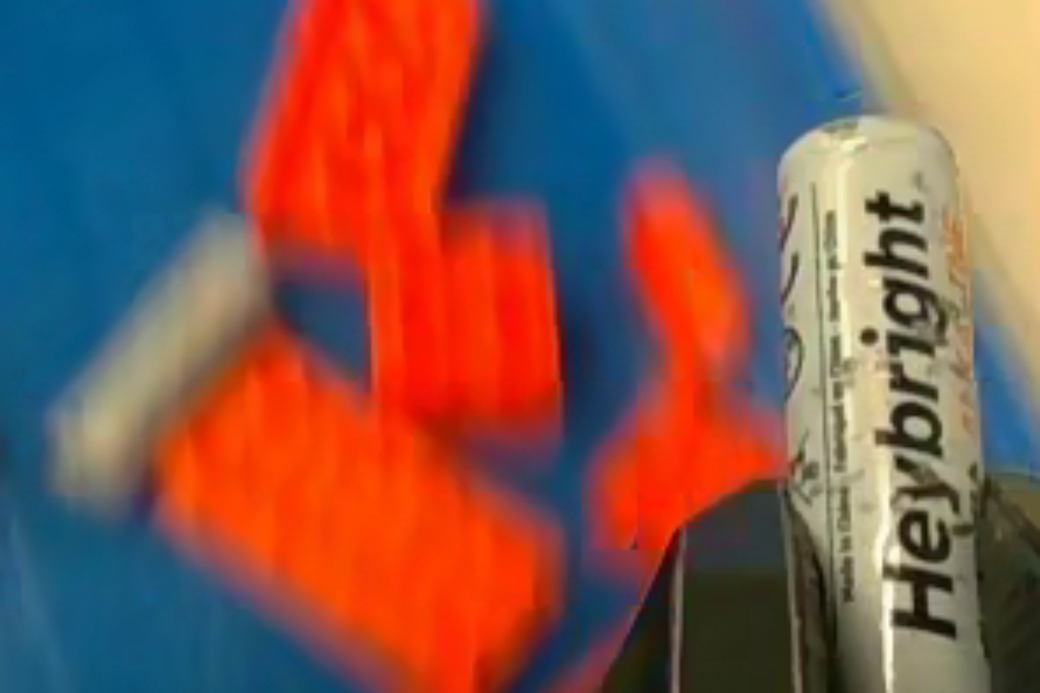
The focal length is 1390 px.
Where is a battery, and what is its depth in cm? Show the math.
Pixel: (877, 278)
Edge pixels: (788, 455), (976, 447)
Apparent size = sqrt((976 - 788)^2 + (455 - 447)^2) = 188 px
Real size ≈ 1.4 cm
Distance from the camera = focal length * real size / apparent size = 1390 * 1.4 / 188 = 10.4 cm
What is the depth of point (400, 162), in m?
0.247
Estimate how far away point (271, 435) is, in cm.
22.3
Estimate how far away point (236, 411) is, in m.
0.223
